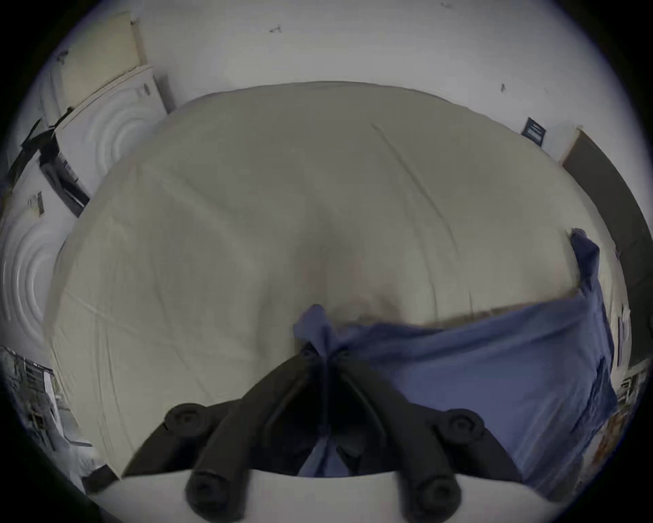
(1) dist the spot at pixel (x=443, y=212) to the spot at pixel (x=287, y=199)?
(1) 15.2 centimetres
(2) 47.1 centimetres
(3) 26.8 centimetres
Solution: 1
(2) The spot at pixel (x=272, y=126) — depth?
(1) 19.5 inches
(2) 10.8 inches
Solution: 2
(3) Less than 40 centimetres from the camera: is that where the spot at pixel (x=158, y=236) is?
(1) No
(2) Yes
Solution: 2
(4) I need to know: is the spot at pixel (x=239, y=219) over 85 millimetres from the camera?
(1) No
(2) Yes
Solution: 2
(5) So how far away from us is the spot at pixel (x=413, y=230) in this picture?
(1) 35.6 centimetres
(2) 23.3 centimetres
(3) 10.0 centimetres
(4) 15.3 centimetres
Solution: 4
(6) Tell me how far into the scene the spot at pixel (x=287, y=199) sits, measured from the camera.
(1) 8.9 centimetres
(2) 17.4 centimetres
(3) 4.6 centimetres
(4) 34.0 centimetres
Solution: 2
